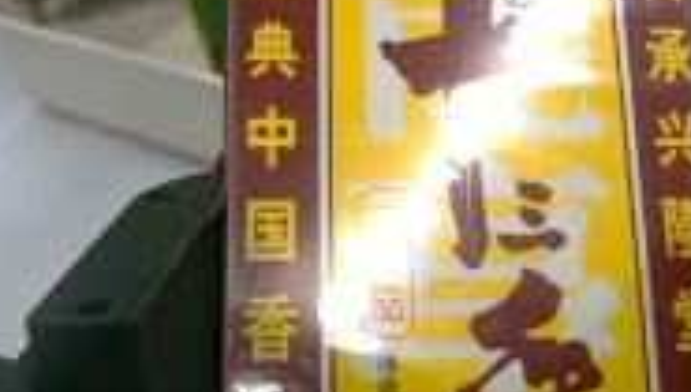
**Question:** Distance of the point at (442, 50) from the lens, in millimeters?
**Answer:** 91 mm

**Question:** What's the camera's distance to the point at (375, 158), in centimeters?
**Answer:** 8.8 cm

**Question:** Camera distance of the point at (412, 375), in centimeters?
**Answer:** 8.1 cm

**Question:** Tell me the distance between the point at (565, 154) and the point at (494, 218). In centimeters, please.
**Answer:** 1.1 cm

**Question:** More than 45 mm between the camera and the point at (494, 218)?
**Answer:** yes

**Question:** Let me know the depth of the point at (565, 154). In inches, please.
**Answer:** 3.4 in

